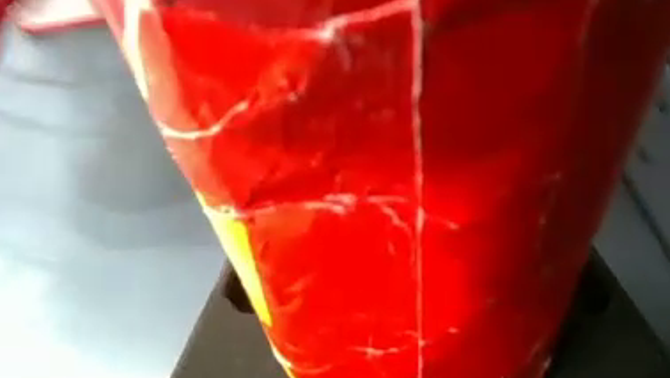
How far are point 137,128 and point 4,286 from each other?
a: 18.5 cm b: 8.9 cm c: 81.3 cm d: 38.8 cm
Answer: b
How far are point 13,98 and point 149,173 from each other?
a: 17.2 cm b: 10.2 cm c: 6.1 cm d: 3.6 cm
Answer: b
How far are point 624,265 and point 105,107 from each other?
a: 24.6 cm b: 37.6 cm
Answer: a
Where along the depth axis is point 137,128, counting from the camera?
a: 28.1 cm b: 40.9 cm
Answer: a
Does point 624,265 appear deeper in the image than point 105,107?
a: Yes b: No
Answer: b
